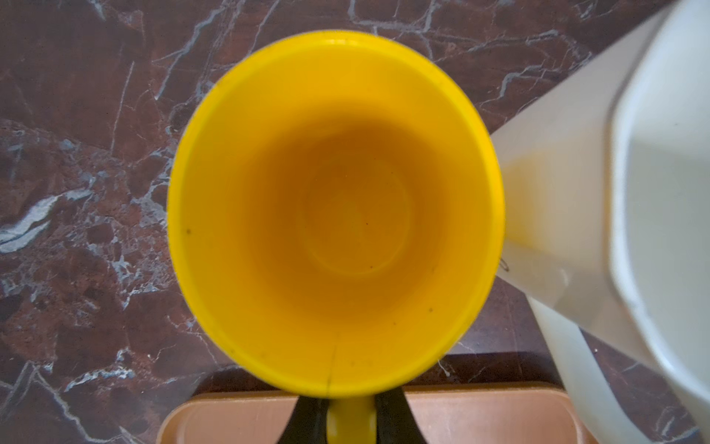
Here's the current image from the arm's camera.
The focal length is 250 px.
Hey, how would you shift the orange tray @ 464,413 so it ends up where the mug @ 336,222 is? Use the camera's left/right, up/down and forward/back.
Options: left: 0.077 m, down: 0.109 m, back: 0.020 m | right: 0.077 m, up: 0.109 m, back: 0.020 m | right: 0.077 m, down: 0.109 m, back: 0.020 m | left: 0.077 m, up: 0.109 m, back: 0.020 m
left: 0.077 m, up: 0.109 m, back: 0.020 m
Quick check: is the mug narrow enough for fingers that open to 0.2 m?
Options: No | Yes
Yes
